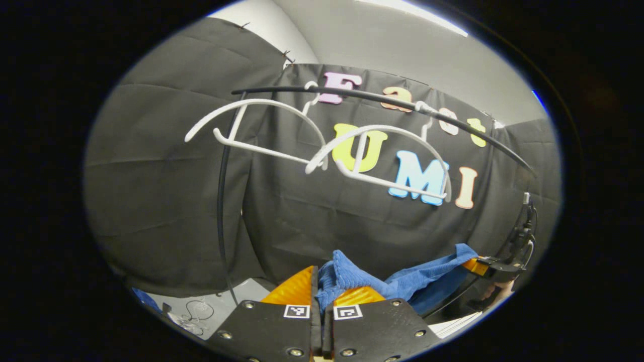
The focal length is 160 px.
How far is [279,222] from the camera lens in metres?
1.116

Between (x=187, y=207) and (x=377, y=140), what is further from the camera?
(x=377, y=140)

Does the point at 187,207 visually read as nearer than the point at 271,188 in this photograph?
Yes

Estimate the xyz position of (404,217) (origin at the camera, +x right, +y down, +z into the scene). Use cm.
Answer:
(57.3, 26.3, 98.6)

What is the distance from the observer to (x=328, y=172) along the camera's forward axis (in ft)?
3.474

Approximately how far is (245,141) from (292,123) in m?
0.374

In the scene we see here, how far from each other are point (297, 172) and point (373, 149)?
1.817 ft

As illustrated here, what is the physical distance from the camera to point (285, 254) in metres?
1.156

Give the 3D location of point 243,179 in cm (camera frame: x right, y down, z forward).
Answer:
(-56.0, -3.8, 105.7)

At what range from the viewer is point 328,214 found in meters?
1.059

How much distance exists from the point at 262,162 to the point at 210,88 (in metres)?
0.747

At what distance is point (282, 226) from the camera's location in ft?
3.658

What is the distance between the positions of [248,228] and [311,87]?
1245 millimetres

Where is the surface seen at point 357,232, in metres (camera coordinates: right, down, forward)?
(0.246, 0.376, 1.029)

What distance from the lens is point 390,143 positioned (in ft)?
3.434

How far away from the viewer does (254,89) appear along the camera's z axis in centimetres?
38.1

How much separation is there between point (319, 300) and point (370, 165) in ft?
3.497

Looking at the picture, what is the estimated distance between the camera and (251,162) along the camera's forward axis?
3.618 ft

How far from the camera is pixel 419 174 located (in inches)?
39.40

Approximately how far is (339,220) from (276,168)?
0.599 metres
